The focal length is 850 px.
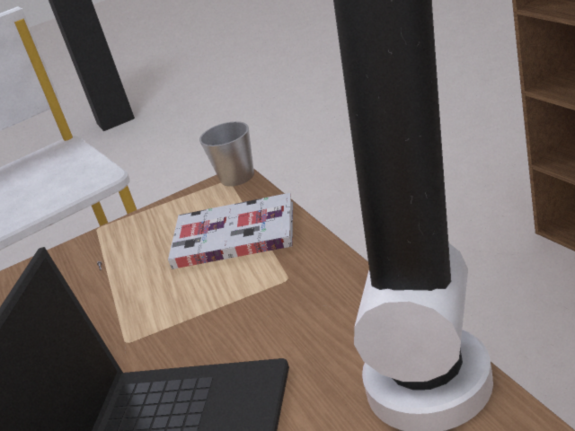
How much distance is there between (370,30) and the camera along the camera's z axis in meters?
0.644

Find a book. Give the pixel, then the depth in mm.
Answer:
[232, 231], 1220 mm

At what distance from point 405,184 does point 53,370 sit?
430 millimetres

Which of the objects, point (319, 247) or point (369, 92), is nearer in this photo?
point (369, 92)

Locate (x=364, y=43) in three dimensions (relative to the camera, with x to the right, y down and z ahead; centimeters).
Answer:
(5.9, -13.3, 65.2)

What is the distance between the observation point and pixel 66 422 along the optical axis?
2.927 feet

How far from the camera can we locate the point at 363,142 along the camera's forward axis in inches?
27.85

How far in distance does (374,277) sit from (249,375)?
238 mm

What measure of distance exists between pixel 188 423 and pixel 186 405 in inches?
1.13

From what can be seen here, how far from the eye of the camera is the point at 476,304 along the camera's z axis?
2.132 metres

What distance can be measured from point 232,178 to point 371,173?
660 mm

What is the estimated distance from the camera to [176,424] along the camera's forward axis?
0.918 metres

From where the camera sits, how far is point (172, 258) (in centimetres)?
119.7

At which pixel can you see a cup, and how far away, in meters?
[230, 154], 1.332 meters

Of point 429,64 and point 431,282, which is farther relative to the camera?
point 431,282

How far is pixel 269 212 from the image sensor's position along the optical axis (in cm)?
124.0

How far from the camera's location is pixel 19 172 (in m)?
2.337

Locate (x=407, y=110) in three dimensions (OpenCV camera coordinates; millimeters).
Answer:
(96, -84, 679)

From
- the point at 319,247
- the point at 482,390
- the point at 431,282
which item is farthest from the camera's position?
the point at 319,247
